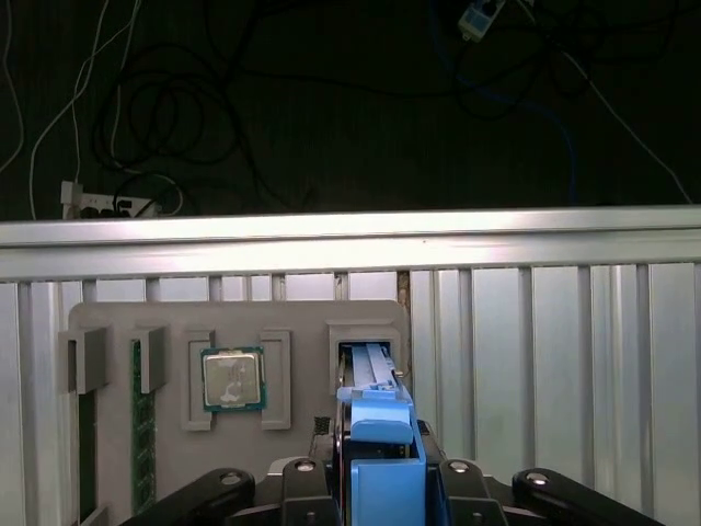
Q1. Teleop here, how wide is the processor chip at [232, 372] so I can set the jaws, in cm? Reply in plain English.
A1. The real width of the processor chip at [232, 372] is roughly 3.5 centimeters.

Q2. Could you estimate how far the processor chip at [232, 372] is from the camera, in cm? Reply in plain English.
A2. Along the camera's viewing axis, the processor chip at [232, 372] is 25.5 centimeters out.

